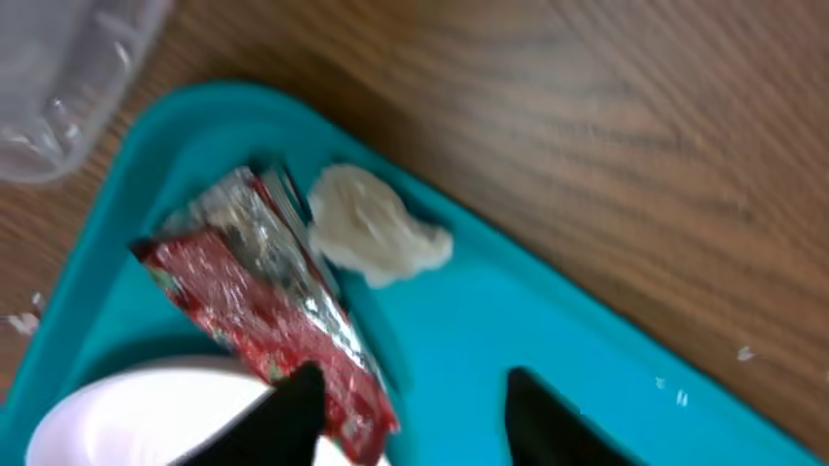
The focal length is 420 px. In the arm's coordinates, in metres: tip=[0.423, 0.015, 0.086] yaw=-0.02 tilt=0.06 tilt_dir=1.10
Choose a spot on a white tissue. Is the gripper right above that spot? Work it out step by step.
White tissue: pixel (367, 233)
Spot straight below the gripper: (409, 259)
Offset right in the image: about -0.015 m
Offset up in the image: about 0.011 m
Image right, in the arm's axes = (cos(yaw), sin(yaw)) = (cos(-0.02), sin(-0.02)) = (1.000, -0.020)
Image up, in the arm's axes = (-sin(yaw), cos(yaw)) = (0.020, 1.000)
Move = offset right * image right + offset up * image up = -0.015 * (1.000, -0.020) + 0.011 * (0.020, 1.000) = (-0.015, 0.011) m
New position = tip + move = (0.423, 0.015) + (-0.015, 0.011) = (0.408, 0.026) m
Length of the move = sqrt((-0.015)^2 + 0.011^2) = 0.019 m
Lined up (within 0.02 m)? 0.019 < 0.02, so yes
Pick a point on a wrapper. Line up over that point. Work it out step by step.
Wrapper: pixel (235, 269)
Spot straight below the gripper: (409, 259)
Offset right in the image: about -0.064 m
Offset up in the image: about -0.004 m
Image right, in the arm's axes = (cos(yaw), sin(yaw)) = (cos(-0.02), sin(-0.02)) = (1.000, -0.020)
Image up, in the arm's axes = (-sin(yaw), cos(yaw)) = (0.020, 1.000)
Move = offset right * image right + offset up * image up = -0.064 * (1.000, -0.020) + (-0.004) * (0.020, 1.000) = (-0.064, -0.003) m
New position = tip + move = (0.423, 0.015) + (-0.064, -0.003) = (0.359, 0.012) m
Length of the move = sqrt((-0.064)^2 + (-0.003)^2) = 0.064 m
Lined up to begin with (within 0.02 m)? 0.064 >= 0.02, so no
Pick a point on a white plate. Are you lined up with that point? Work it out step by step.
White plate: pixel (145, 414)
Spot straight below the gripper: (409, 259)
Offset right in the image: about -0.131 m
Offset up in the image: about -0.097 m
Image right, in the arm's axes = (cos(yaw), sin(yaw)) = (cos(-0.02), sin(-0.02)) = (1.000, -0.020)
Image up, in the arm's axes = (-sin(yaw), cos(yaw)) = (0.020, 1.000)
Move = offset right * image right + offset up * image up = -0.131 * (1.000, -0.020) + (-0.097) * (0.020, 1.000) = (-0.133, -0.094) m
New position = tip + move = (0.423, 0.015) + (-0.133, -0.094) = (0.290, -0.079) m
Length of the move = sqrt((-0.133)^2 + (-0.094)^2) = 0.163 m
Lined up (within 0.02 m)? 0.163 >= 0.02, so no
